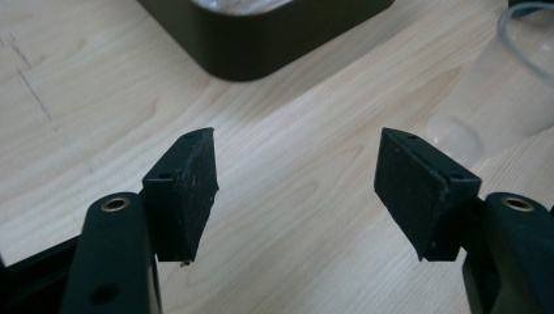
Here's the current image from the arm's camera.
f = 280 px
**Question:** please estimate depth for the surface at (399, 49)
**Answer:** 278 millimeters

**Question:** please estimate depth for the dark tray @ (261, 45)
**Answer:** 211 millimeters

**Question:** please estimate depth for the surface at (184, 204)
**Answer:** 78 millimeters

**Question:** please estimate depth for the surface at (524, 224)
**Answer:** 61 millimeters

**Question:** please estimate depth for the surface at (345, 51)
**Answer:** 269 millimeters

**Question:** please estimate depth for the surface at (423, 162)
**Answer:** 82 millimeters

